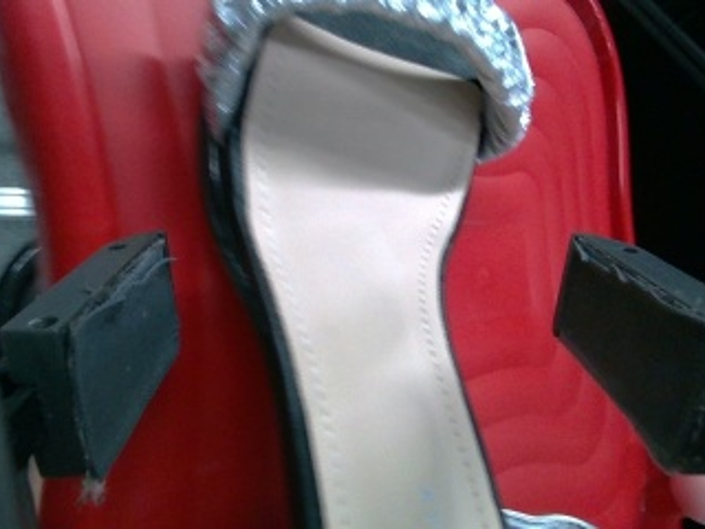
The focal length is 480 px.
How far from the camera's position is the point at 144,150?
105 millimetres

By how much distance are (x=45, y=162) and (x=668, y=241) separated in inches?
46.15

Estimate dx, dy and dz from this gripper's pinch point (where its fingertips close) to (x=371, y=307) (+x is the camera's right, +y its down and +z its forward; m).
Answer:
(-0.002, 0.008, -0.001)

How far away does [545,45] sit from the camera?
0.717 feet

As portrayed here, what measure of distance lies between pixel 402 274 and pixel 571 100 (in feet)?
0.545

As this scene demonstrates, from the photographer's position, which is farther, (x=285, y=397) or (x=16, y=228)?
(x=16, y=228)

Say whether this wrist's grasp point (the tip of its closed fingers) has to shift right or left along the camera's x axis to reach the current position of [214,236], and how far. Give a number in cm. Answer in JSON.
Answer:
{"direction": "left", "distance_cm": 3.7}

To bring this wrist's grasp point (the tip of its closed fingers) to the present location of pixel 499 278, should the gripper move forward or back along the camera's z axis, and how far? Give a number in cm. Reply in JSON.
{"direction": "forward", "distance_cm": 6.8}

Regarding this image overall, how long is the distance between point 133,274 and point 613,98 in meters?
0.271

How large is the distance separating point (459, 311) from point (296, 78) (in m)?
0.094

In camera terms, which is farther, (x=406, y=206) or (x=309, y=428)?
(x=406, y=206)

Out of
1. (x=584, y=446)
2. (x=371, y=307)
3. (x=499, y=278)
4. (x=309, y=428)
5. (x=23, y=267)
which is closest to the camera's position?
(x=309, y=428)

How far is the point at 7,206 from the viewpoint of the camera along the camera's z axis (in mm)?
1107

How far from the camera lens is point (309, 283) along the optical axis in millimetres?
103

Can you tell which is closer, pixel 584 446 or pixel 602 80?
pixel 584 446

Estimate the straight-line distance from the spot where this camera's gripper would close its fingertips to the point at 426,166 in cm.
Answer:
4.2

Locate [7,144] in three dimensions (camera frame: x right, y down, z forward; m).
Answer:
(-0.897, -0.312, 1.206)

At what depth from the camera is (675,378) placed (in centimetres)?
7.5

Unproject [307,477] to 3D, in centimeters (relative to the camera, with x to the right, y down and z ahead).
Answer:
(-0.8, 3.8, 8.5)

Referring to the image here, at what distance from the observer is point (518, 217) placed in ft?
0.634

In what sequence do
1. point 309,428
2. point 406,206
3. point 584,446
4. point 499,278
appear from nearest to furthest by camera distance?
point 309,428, point 406,206, point 499,278, point 584,446

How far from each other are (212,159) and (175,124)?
14 millimetres

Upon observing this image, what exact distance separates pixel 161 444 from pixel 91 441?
39 mm

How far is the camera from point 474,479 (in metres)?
0.107

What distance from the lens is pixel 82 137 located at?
98mm

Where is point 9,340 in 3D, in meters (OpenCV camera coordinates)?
(-0.045, 0.010, 0.060)

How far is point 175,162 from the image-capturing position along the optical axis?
0.355 ft
